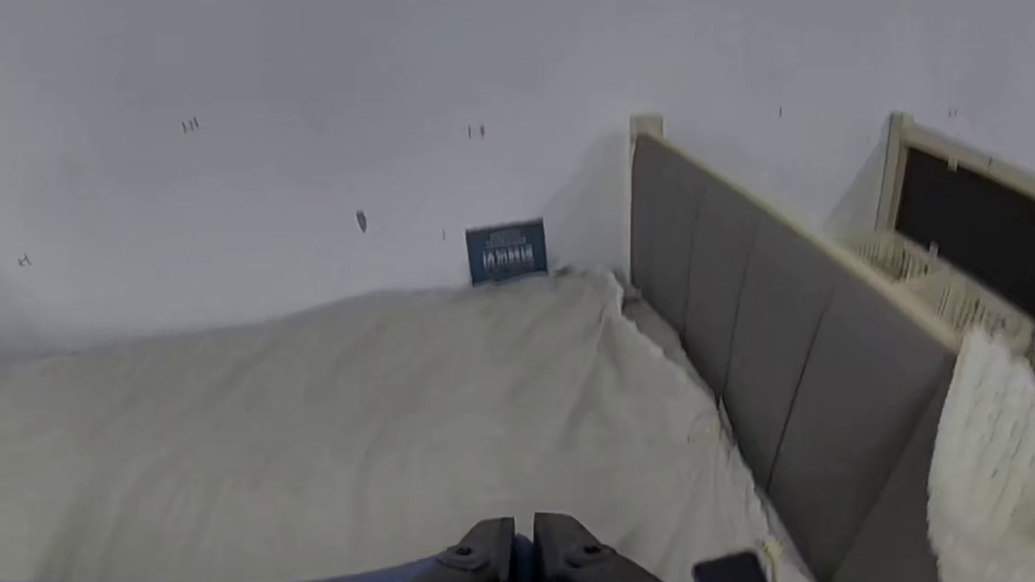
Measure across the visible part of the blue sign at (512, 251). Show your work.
Actual span ≈ 17.7 cm
Endpoints: (469, 258), (545, 247)
Span in pixels = √((545 - 469)² + (258 - 247)²) = 77 px
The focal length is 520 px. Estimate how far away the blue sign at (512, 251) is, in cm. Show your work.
Distance = focal length × actual span / span in pixels = 520 × 17.7 / 77 = 119.5 cm
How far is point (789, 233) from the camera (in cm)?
54.2
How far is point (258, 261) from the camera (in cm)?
107.1
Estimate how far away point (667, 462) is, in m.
0.642
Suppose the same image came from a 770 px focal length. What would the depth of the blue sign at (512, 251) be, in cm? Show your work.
Distance = focal length × actual span / span in pixels = 770 × 17.7 / 77 = 177.0 cm
